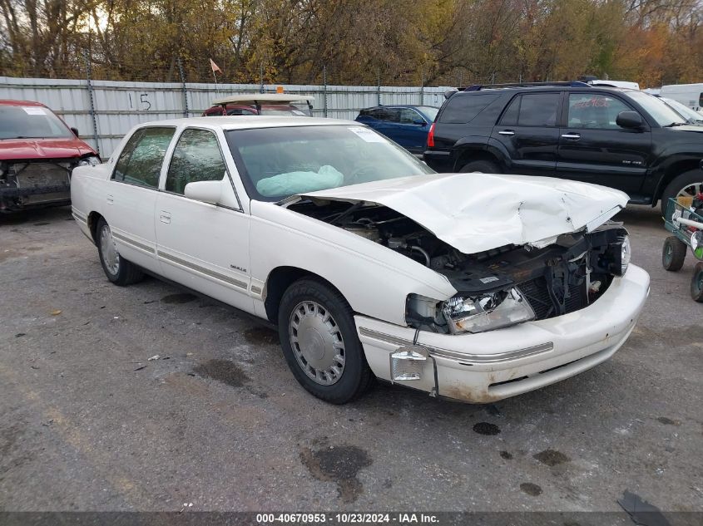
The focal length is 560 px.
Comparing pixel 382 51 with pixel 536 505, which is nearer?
pixel 536 505

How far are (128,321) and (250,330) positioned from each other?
1064mm

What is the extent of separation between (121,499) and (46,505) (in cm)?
33

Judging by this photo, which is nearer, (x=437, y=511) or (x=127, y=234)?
(x=437, y=511)

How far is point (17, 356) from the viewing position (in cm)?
402

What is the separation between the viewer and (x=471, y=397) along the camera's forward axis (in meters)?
2.71

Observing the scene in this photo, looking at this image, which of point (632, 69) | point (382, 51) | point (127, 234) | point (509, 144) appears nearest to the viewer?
point (127, 234)

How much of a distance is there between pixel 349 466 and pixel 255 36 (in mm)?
22271

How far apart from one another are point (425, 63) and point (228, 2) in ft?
36.2

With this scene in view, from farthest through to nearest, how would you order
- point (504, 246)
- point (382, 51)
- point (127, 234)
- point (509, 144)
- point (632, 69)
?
1. point (632, 69)
2. point (382, 51)
3. point (509, 144)
4. point (127, 234)
5. point (504, 246)

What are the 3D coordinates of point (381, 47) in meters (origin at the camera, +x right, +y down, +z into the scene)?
(1.26, -9.09, 23.80)

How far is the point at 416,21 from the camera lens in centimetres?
2639

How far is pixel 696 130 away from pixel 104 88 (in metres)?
12.8

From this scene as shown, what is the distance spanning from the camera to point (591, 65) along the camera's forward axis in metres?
35.5

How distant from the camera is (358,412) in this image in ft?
10.5

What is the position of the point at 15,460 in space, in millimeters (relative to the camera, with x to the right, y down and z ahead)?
(-1683, 992, 2826)

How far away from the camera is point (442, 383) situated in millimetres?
2736

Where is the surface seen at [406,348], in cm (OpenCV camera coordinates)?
(27, 42, 275)

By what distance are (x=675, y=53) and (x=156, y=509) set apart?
4880 cm

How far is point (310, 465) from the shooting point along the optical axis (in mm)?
2748

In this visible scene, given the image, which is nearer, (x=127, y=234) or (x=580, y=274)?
(x=580, y=274)

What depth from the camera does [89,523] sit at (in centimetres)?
240

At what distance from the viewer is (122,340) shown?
4.30 m
